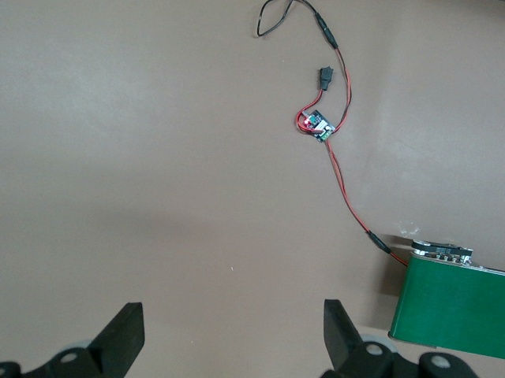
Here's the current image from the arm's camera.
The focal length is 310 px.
gripper line-up move for the small circuit board at (318,124)	Right 4.8 inches, up 5.8 inches.
fingertip plane to the small circuit board at (318,124)	15.4 inches.
